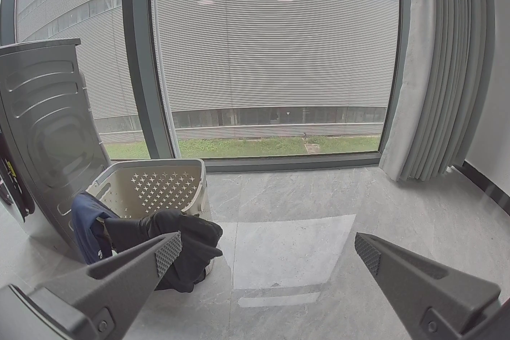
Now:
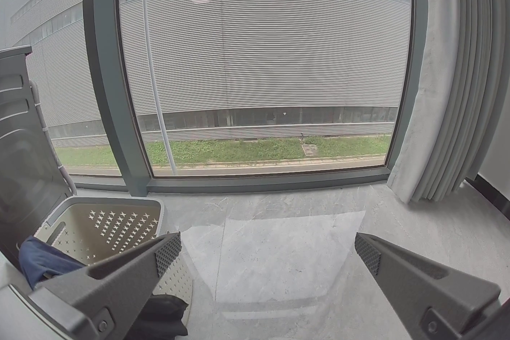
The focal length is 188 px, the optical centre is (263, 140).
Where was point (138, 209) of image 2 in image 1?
[179, 168]
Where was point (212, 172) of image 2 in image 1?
[228, 154]
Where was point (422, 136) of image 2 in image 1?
[405, 122]
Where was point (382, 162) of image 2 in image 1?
[375, 149]
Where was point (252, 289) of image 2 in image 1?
[265, 242]
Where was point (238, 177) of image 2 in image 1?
[250, 159]
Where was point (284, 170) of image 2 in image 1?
[289, 153]
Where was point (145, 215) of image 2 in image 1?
[184, 174]
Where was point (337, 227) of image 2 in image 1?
[335, 197]
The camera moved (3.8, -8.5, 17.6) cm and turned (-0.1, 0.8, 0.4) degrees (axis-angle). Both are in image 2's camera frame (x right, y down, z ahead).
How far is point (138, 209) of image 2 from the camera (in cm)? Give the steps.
In image 1: (179, 168)
Lens distortion: too large to triangulate
Depth by eye ≈ 43.2 cm
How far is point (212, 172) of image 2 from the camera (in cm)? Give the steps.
In image 1: (228, 154)
Lens distortion: small
With the camera's turn undone = (228, 154) rotated by (0.1, -0.8, -0.4) degrees = (225, 154)
Parallax in y = 154 - 172 = -18 px
Pixels from centre = 154 - 140 = 14 px
Depth = (focal length * move down - pixels from centre * move ahead) / parallax = (188 * (-8.5) - 14 * 17.6) / (-18) = (-1598 - 246.4) / (-18) = -1844.4 / (-18) = 102.5 cm
